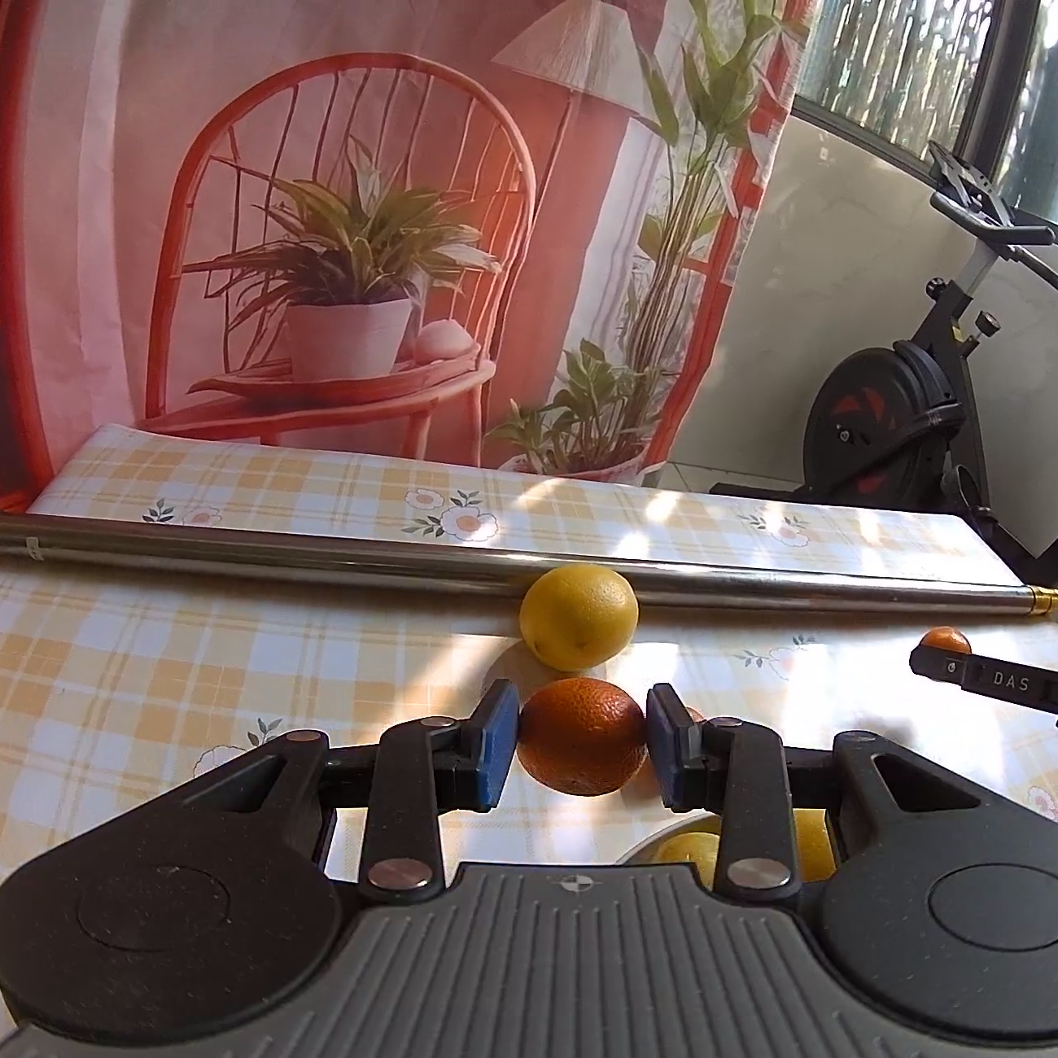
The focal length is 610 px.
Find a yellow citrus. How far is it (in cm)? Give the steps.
Pixel: (579, 615)
Opposite edges: (524, 640), (632, 590)
Apparent size = sqrt((632 - 524)^2 + (640 - 590)^2) = 119 px
Real size ≈ 6.0 cm
Distance from the camera = focal length * real size / apparent size = 610 * 6.0 / 119 = 30.8 cm
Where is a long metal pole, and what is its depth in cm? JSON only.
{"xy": [294, 560], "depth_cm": 30.3}
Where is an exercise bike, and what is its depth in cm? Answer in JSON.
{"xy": [890, 439], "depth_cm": 118.5}
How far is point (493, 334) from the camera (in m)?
0.697
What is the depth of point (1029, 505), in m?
1.097
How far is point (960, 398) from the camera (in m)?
1.029
